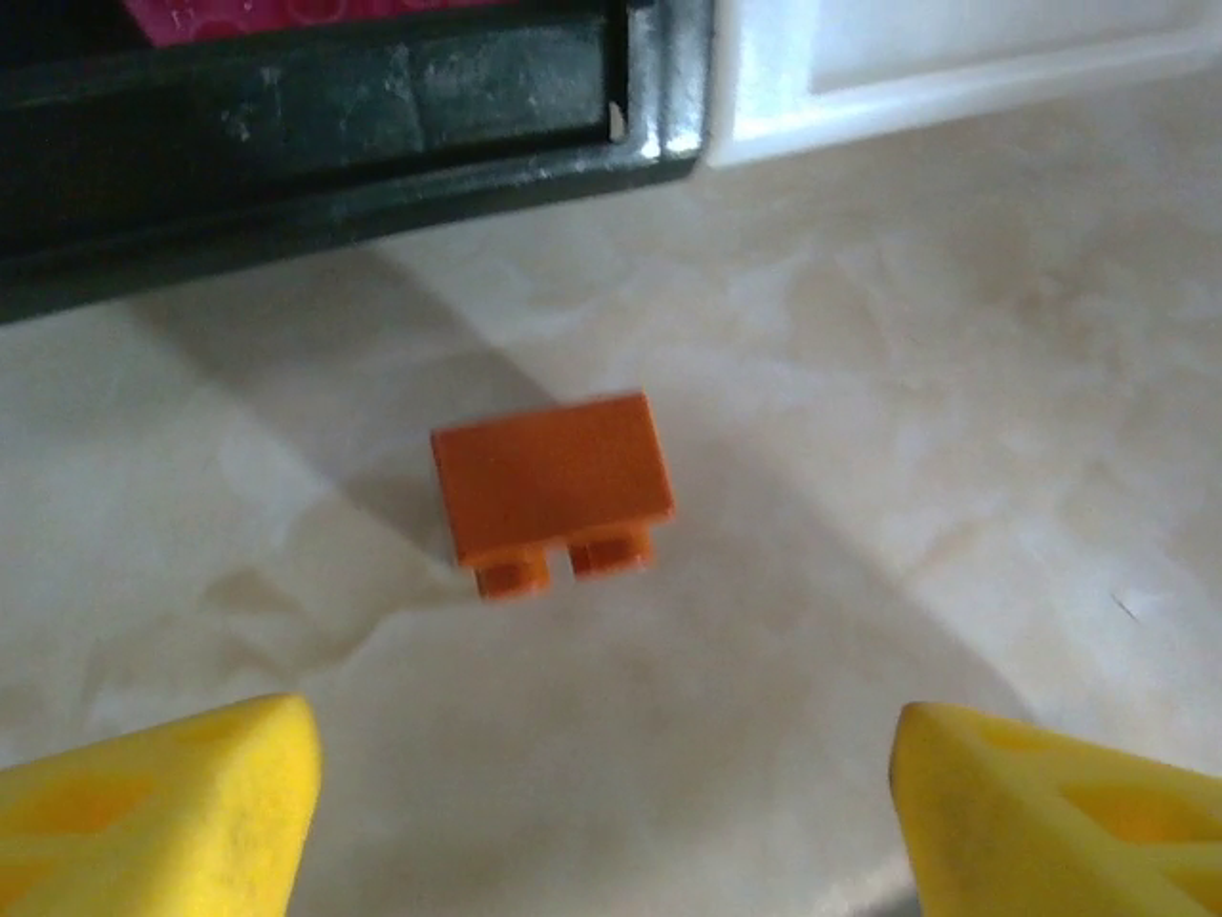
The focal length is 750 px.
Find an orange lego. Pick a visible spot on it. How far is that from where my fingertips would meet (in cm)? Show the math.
Where the fingertips would meet: pixel (604, 739), depth ≈ 9.4 cm
Orange lego: pixel (569, 476), depth ≈ 10.5 cm
Forward = object depth - fingertip depth = 10.5 - 9.4 = 1.1 cm
Right of the fingertips ≈ -0.5 cm
Down from the fingertips ≈ -3.3 cm
Straight-line distance = √(forward² + right² + down²) = √(1.1² + (-0.5)² + (-3.3)²) = 3.5 cm
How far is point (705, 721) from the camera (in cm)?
13.4
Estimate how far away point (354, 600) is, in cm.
12.6
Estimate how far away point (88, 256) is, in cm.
9.7
